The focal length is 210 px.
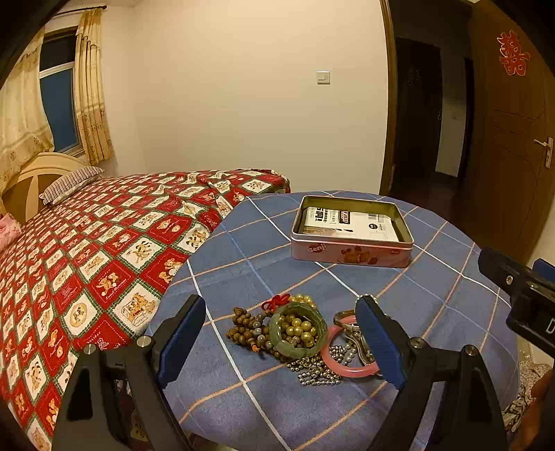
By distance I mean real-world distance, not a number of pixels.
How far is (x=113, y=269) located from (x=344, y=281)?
41.6cm

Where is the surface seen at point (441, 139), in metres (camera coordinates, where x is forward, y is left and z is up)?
(2.147, -2.311, 1.427)

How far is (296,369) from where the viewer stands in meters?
0.191

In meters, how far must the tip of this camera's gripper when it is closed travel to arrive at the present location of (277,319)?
0.084

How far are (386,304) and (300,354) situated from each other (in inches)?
5.64

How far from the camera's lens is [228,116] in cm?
145.0

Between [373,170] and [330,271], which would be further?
[373,170]

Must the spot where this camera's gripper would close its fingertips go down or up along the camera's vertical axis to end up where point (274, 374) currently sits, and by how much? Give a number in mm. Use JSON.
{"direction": "down", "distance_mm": 103}

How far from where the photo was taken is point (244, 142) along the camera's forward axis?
1548 millimetres

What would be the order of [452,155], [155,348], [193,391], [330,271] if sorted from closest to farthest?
[155,348] → [193,391] → [330,271] → [452,155]

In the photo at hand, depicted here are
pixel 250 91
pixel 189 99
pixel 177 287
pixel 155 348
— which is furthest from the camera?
pixel 189 99

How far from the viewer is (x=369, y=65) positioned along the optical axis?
3.120ft

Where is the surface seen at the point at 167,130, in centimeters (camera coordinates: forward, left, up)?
(165.4, 107.8, 104.7)

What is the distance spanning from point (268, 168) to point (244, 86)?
0.696 metres

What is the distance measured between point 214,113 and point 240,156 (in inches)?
17.67

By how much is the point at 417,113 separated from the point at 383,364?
322.9 centimetres

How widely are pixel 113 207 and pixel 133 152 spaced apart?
167.6 centimetres

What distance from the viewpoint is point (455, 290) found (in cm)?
24.4

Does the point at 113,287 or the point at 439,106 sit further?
the point at 439,106

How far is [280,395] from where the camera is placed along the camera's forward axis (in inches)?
6.52

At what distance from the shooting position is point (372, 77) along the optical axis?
0.996 m

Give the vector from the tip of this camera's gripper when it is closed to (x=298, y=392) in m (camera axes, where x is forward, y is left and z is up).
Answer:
(0.037, -0.019, -0.114)

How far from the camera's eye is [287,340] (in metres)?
0.203

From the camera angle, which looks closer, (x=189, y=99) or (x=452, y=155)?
(x=189, y=99)

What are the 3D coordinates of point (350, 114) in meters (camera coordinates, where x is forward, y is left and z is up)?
(1.202, -0.480, 0.836)

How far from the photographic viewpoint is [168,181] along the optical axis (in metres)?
0.775

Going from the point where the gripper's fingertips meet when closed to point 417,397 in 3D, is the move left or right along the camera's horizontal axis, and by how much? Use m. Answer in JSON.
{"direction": "right", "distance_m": 0.043}
